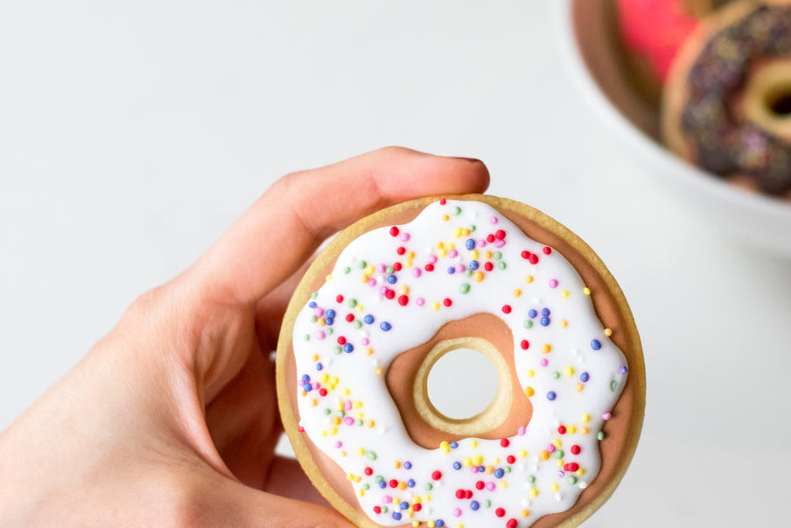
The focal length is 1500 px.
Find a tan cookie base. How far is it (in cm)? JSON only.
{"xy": [494, 422], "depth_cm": 34.3}
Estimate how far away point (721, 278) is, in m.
0.453
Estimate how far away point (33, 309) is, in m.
0.469
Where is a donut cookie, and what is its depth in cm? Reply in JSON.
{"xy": [442, 313], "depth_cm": 33.3}
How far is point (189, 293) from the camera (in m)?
0.358
